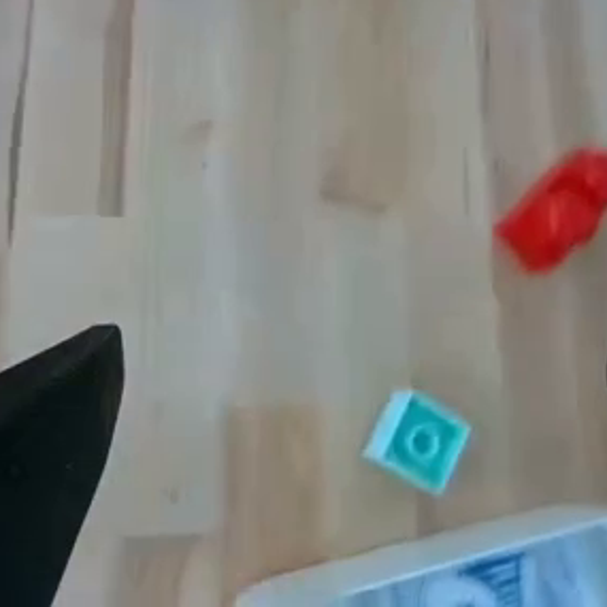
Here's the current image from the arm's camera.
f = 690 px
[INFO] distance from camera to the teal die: 0.292 m
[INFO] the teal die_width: 0.036 m
